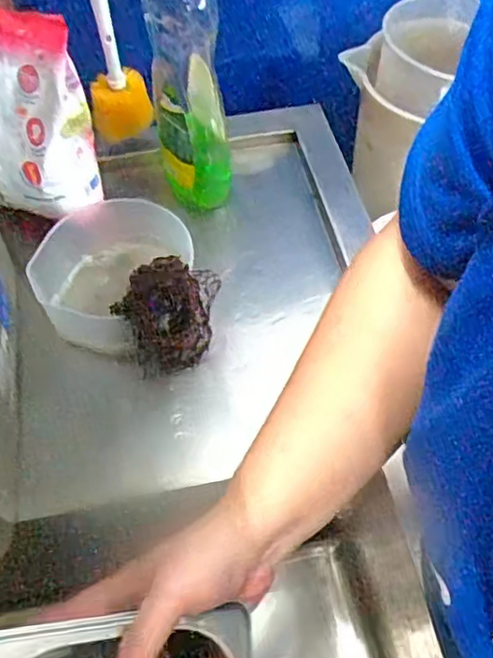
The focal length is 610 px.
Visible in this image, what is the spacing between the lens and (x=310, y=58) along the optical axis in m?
0.763

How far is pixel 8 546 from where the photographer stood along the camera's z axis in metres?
0.729

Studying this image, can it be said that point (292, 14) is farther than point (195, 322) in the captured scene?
Yes

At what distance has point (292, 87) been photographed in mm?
803

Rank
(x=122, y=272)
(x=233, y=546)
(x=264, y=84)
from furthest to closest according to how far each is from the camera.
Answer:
(x=264, y=84), (x=122, y=272), (x=233, y=546)

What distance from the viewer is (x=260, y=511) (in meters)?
0.358

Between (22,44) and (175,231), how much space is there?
0.713ft

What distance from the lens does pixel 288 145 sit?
2.619 ft

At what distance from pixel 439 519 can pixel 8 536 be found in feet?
1.979

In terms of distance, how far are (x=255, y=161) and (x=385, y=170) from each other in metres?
0.207

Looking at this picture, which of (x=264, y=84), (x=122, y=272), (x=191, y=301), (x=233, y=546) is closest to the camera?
(x=233, y=546)

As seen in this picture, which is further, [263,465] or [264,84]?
[264,84]

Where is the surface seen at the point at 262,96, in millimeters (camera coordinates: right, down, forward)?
(22, -298, 809)

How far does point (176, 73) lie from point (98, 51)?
8.5 centimetres

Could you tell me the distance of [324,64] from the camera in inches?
30.78

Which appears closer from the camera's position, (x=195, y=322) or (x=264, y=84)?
(x=195, y=322)

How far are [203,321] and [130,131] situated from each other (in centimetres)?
29.2

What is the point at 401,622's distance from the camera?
69.1 centimetres

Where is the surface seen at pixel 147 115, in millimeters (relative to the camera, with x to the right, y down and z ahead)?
(-113, -247, 731)

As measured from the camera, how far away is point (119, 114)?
71.7 centimetres

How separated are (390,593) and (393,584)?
0.43 inches

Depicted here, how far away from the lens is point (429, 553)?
0.918 feet

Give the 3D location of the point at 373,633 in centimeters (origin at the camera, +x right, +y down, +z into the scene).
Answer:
(15.0, 35.9, 70.5)
